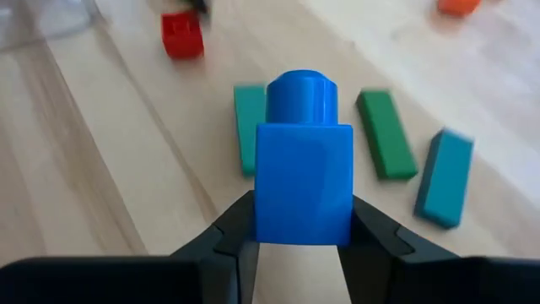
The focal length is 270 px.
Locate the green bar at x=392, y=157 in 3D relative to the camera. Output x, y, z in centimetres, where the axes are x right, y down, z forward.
(8.4, 0.2, 18.9)
